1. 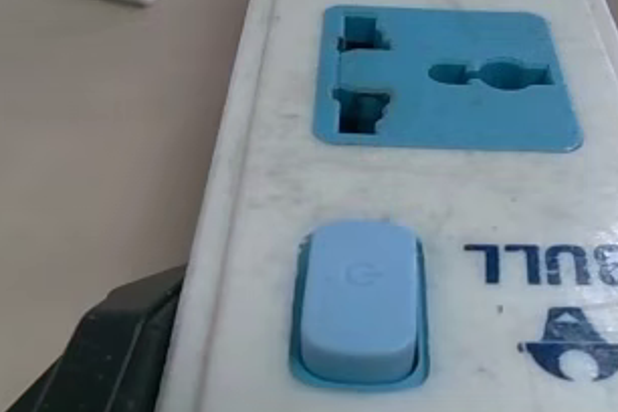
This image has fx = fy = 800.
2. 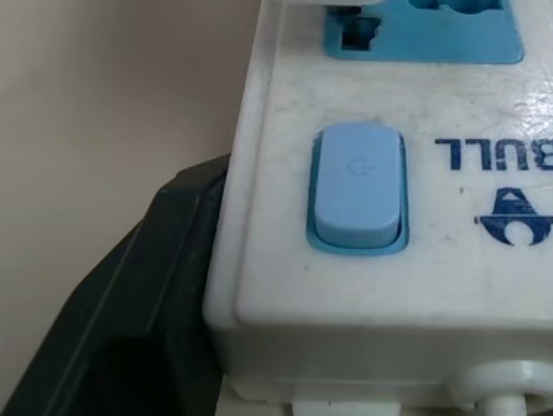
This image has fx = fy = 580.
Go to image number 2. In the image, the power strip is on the right.
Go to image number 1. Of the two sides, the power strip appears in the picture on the right.
